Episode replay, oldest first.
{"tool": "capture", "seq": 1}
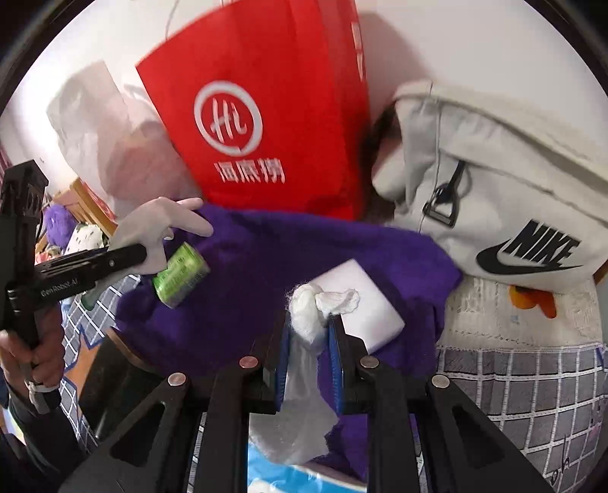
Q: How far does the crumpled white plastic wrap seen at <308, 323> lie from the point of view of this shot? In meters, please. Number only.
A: 0.106
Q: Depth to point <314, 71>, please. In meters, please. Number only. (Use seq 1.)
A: 0.133
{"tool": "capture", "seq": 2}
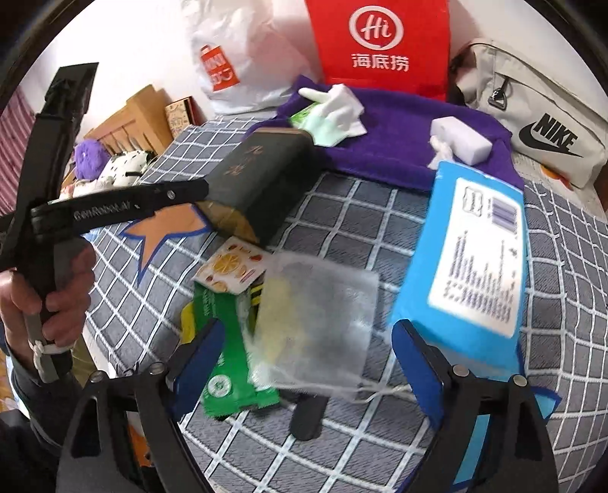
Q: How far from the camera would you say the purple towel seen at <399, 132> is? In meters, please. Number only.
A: 0.284
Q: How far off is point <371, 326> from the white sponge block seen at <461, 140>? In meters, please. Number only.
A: 0.256
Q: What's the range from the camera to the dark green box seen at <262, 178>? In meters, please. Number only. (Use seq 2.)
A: 0.189
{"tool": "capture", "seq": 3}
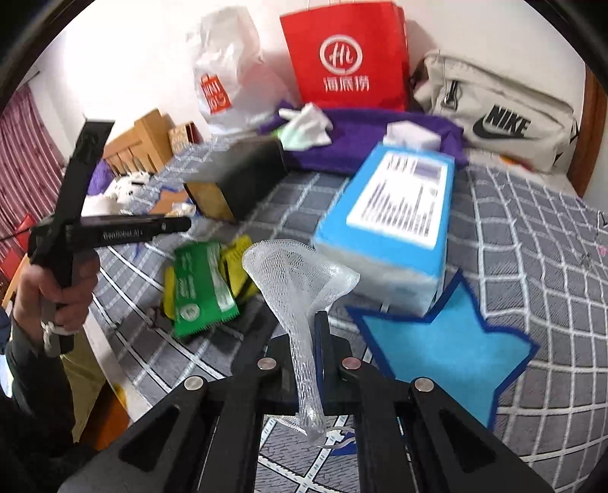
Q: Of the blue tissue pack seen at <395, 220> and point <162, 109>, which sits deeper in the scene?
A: point <162, 109>
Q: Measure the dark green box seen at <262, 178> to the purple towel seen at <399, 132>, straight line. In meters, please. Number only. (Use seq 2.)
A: 0.225
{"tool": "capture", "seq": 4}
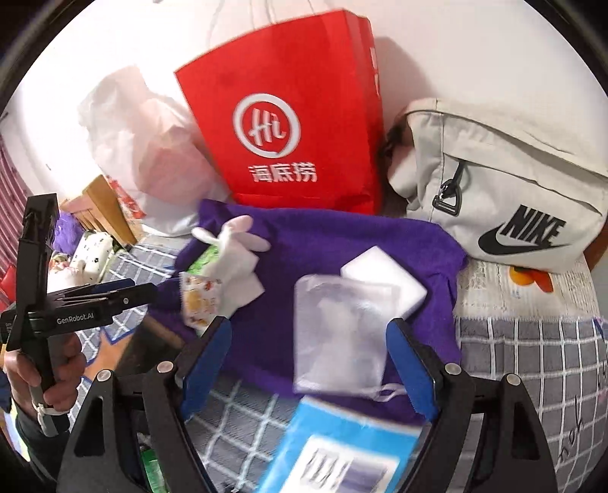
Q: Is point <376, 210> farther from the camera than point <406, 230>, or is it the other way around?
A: point <376, 210>
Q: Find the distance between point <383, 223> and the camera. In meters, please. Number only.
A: 0.266
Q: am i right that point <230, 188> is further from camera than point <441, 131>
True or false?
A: True
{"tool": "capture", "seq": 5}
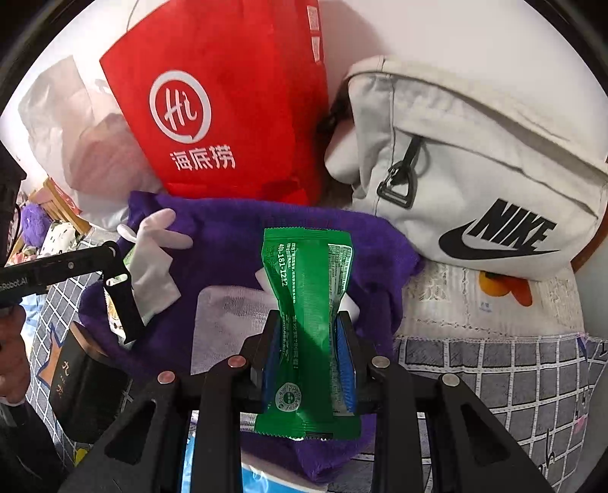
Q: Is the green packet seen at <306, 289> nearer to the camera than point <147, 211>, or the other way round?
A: green packet seen at <306, 289>
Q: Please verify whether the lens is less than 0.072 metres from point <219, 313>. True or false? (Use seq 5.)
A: False
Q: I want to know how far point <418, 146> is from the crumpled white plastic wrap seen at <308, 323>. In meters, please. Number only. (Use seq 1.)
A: 0.170
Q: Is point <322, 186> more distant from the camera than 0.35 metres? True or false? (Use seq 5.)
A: False
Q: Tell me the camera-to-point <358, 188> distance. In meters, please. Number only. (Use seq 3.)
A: 0.182
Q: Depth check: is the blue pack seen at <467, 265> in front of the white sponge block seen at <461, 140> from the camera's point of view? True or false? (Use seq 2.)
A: True
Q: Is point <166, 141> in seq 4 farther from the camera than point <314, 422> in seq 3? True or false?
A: True
